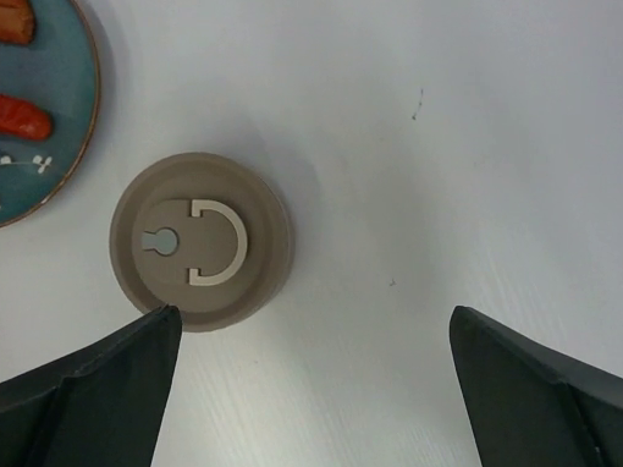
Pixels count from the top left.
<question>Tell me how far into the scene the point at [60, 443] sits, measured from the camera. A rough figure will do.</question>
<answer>8 centimetres</answer>
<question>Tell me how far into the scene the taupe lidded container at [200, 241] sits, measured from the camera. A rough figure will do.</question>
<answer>30 centimetres</answer>
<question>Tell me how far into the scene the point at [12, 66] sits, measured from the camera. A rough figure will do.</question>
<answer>39 centimetres</answer>
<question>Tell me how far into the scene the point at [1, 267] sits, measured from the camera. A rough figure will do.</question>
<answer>39 centimetres</answer>
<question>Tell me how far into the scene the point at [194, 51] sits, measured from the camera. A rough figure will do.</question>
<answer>38 centimetres</answer>
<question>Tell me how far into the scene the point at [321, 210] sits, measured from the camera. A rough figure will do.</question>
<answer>36 centimetres</answer>
